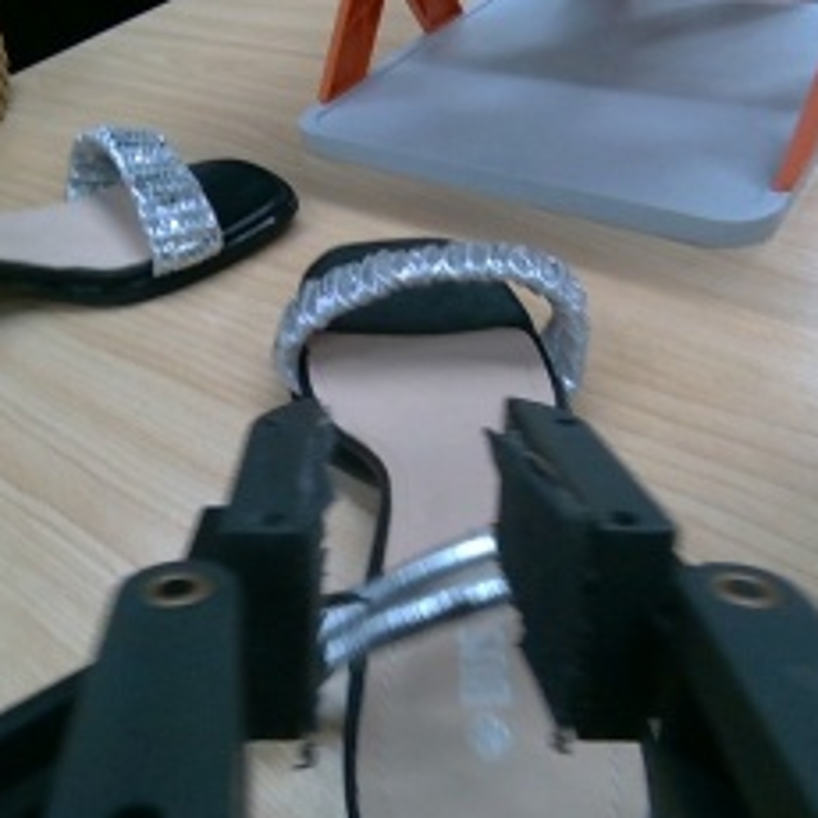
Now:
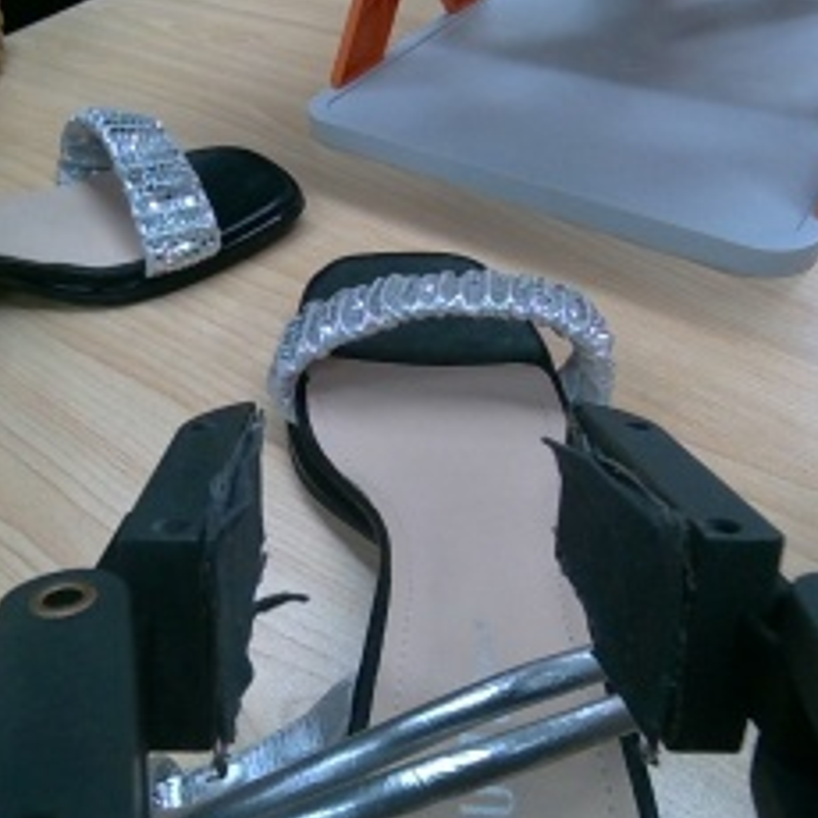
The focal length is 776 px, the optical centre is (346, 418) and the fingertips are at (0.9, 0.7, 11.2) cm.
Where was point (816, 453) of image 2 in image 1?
[781, 394]
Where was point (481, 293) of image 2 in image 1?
[463, 258]
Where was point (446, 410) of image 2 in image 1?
[437, 372]
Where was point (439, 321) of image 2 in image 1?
[427, 288]
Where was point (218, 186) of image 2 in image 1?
[218, 191]
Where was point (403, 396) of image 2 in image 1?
[397, 362]
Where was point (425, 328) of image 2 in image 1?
[415, 298]
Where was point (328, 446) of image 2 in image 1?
[331, 409]
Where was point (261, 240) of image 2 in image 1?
[259, 239]
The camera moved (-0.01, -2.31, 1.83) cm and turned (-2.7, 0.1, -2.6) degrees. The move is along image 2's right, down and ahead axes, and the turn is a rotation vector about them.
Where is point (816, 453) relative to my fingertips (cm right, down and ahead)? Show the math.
Match in image 1: (781, 394)
Lens distortion: small
Corrected for the turn = (781, 394) rotated by (2.7, -0.1, 2.6) degrees = (782, 377)
Shift in y = 377 - 453 = -76 px
Pixels from centre = 377 - 418 = -41 px
Depth = (focal length × move down - pixels from centre × move ahead) / shift = (776 × (-2.31) - (-41) × 1.83) / (-76) = (-1792.56 - (-75.03)) / (-76) = -1717.53 / (-76) = 22.6 cm
Right of the camera = (x - centre x) × depth / focal length = (816 - 346) × 22.6 / 776 = 13.7 cm
Down from the camera = (y - centre y) × depth / focal length = (453 - 418) × 22.6 / 776 = 1.0 cm
Offset = (right, down, depth) - fingertips = (13.7, 1.0, 22.6) - (0.9, 0.7, 11.2) = (12.8, 0.3, 11.4) cm
If I closed now, would that point be between the fingertips? no
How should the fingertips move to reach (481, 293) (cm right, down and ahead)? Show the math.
Match in image 1: (463, 258)
Lens distortion: small
Corrected for the turn = (463, 258) rotated by (2.7, -0.1, 2.6) degrees = (471, 225)
Shift in y = 225 - 293 = -68 px
Pixels from centre = 225 - 418 = -193 px
Depth = (focal length × move down - pixels from centre × move ahead) / shift = (776 × (-2.31) - (-193) × 1.83) / (-68) = (-1792.56 - (-353.19)) / (-68) = -1439.37 / (-68) = 21.2 cm
Right of the camera = (x - centre x) × depth / focal length = (481 - 346) × 21.2 / 776 = 3.7 cm
Down from the camera = (y - centre y) × depth / focal length = (293 - 418) × 21.2 / 776 = -3.4 cm
Offset = (right, down, depth) - fingertips = (3.7, -3.4, 21.2) - (0.9, 0.7, 11.2) = (2.8, -4.1, 10.0) cm
If I closed now, would that point be between the fingertips? no
